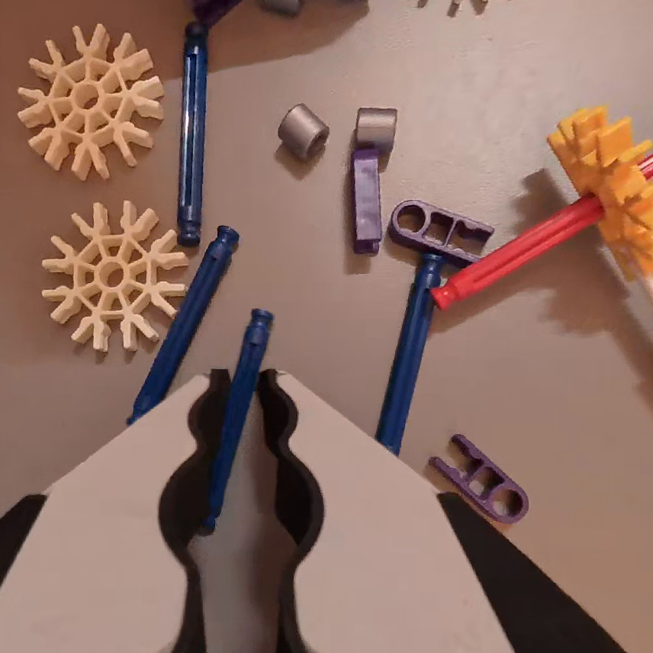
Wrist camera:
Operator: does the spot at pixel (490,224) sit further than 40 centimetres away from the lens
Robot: No.
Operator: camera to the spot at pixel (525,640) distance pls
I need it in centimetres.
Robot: 7.0 centimetres.
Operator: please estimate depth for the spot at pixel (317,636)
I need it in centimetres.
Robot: 6.7 centimetres.
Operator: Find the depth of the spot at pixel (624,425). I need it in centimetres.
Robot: 15.2 centimetres.
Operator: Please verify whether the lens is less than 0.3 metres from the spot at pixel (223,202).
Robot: Yes.
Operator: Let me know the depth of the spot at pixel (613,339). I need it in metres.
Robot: 0.157 metres.
